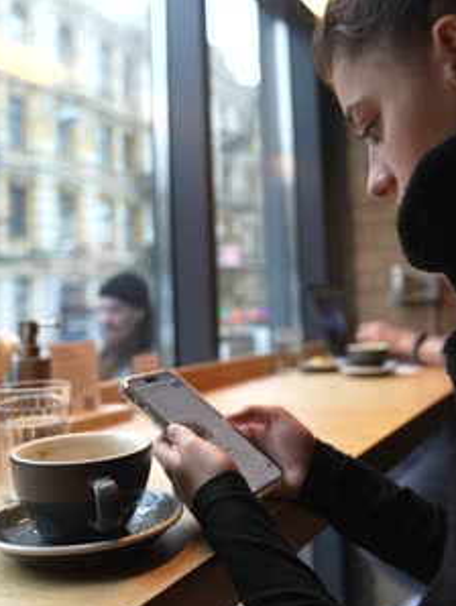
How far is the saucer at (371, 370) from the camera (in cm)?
201.8
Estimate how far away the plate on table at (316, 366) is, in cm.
215.0
